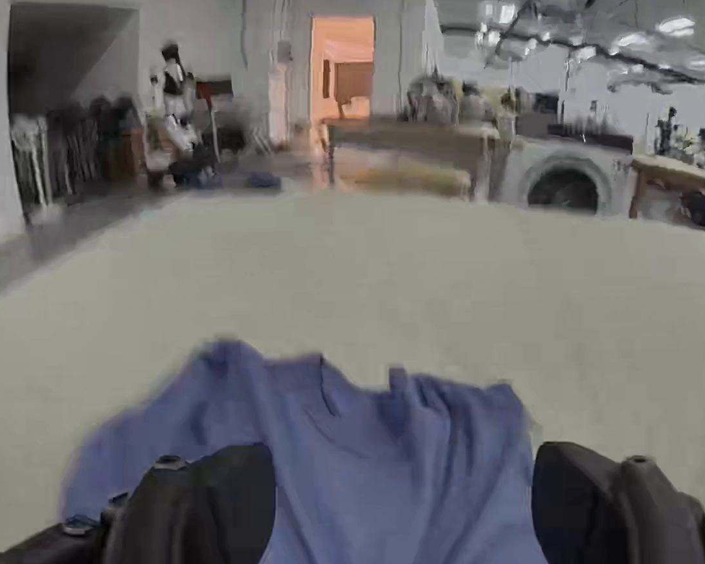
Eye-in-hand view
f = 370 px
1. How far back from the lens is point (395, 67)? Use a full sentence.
From where the picture was taken, point (395, 67) is about 5.58 m away.
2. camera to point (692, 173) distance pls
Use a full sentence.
Measured from the camera, point (692, 173) is 1.21 m away.
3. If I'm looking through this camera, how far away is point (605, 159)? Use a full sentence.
The estimated depth of point (605, 159) from the camera is 1.31 m.
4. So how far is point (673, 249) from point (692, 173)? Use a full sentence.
The direct distance between point (673, 249) and point (692, 173) works out to 0.98 m.
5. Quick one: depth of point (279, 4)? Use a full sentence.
From the lens, point (279, 4) is about 5.02 m away.
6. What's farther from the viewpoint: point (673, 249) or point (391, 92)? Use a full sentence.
Of point (673, 249) and point (391, 92), the one sitting further away is point (391, 92).
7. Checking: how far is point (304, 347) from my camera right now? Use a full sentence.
From where the picture was taken, point (304, 347) is about 0.43 m away.
